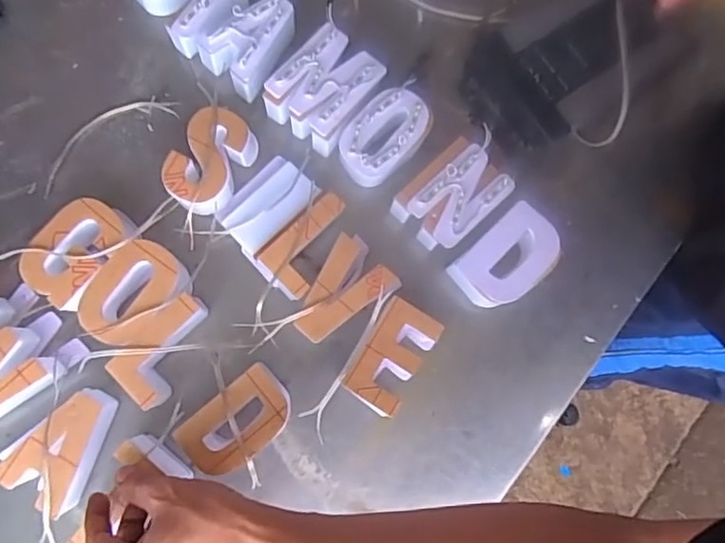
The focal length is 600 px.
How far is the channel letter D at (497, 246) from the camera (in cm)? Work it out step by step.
Edge pixels: (467, 298), (549, 222)
Physical size ≈ 9.5 cm
Size in pixels = √((549 - 467)² + (298 - 222)²) = 112 px
Distance = focal length · physical size / size in pixels = 600 · 9.5 / 112 = 50.9 cm
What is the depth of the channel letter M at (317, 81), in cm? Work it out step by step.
Edge pixels: (343, 33), (276, 122)
Physical size ≈ 9.9 cm
Size in pixels = √((343 - 276)² + (122 - 33)²) = 111 px
Distance = focal length · physical size / size in pixels = 600 · 9.9 / 111 = 53.5 cm
